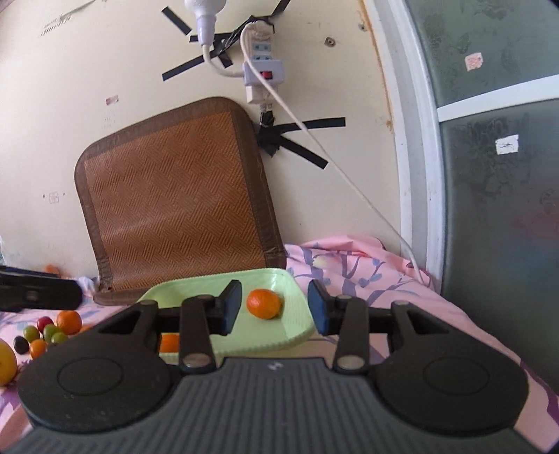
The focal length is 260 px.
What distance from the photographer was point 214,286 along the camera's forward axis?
321mm

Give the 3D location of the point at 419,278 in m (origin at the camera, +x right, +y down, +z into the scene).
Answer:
(0.228, 0.086, 0.355)

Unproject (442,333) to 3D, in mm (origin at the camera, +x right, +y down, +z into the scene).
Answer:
(55, 35, 66)

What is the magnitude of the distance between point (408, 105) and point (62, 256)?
820 millimetres

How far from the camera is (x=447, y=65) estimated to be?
27.3 cm

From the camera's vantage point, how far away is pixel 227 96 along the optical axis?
438 mm

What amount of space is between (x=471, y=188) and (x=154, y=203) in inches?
20.83

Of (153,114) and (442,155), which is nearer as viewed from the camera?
(442,155)

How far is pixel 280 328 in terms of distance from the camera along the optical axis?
0.881 ft

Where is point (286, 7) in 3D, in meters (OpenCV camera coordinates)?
(0.028, -0.456, 0.411)

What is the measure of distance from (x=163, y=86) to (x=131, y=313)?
49.2 cm

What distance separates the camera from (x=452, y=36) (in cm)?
23.4

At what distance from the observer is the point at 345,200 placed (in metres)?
0.483

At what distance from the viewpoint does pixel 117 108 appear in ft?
1.409

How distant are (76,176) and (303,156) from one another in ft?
1.559

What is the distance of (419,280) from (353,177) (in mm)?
227

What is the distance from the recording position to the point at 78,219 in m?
0.462

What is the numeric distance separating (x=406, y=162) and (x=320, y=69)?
24.5cm

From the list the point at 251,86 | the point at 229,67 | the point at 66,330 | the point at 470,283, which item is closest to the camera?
the point at 66,330

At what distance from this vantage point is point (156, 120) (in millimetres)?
427

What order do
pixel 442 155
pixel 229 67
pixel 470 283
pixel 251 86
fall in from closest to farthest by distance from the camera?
pixel 470 283 → pixel 442 155 → pixel 251 86 → pixel 229 67

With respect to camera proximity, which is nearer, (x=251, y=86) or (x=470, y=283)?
(x=470, y=283)

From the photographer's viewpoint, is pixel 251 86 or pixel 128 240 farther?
pixel 128 240
